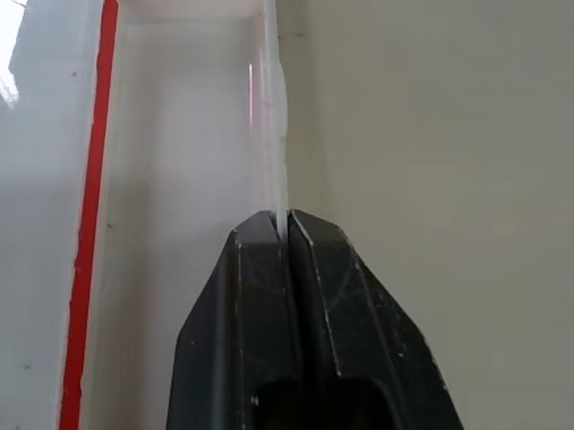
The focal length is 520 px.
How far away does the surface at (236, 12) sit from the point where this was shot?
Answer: 0.125 meters.
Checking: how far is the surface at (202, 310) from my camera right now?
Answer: 0.072 meters.
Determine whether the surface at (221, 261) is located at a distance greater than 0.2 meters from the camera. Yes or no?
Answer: No.
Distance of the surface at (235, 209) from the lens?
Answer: 0.107 meters.
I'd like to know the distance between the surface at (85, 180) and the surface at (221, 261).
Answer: 0.041 meters.
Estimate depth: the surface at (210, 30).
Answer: 0.124 meters.
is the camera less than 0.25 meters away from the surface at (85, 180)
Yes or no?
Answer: Yes.
